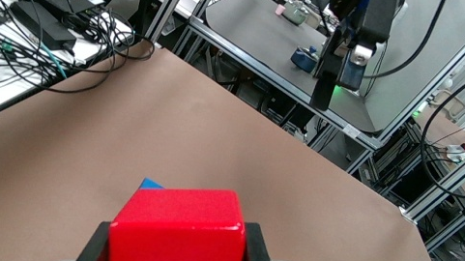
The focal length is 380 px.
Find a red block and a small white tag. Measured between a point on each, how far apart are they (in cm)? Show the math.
Red block: at (176, 241), depth ≈ 13.2 cm
Small white tag: at (350, 130), depth ≈ 212.4 cm
Difference across the image ≈ 86.0 cm
Depth difference = 212.4 − 13.2 = 199.2 cm
Straight-line distance = √(difference across the image² + depth difference²) = √(86.0² + 199.2²) = 217.0 cm
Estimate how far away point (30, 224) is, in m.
0.576
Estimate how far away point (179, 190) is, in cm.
17.4
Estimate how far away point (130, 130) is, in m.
0.915
